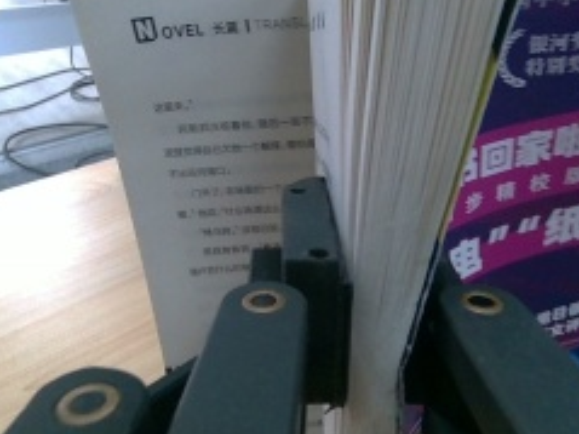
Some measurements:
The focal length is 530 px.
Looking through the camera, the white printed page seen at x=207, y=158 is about 5.9 inches away.
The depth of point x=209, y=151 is 5.8 inches.
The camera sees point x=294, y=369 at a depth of 2.4 inches.
